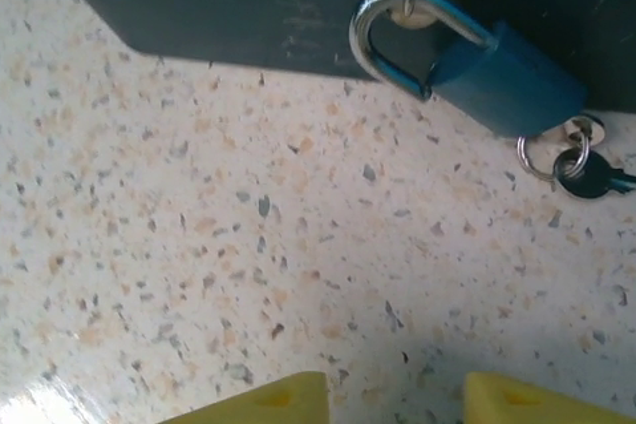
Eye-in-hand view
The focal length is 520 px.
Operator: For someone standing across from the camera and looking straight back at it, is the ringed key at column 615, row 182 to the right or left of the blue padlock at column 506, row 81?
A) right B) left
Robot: B) left
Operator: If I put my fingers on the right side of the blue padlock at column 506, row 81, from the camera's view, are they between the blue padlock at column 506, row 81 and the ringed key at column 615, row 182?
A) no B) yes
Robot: B) yes
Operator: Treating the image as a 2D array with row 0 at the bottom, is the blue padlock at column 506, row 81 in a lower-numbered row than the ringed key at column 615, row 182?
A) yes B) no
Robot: B) no
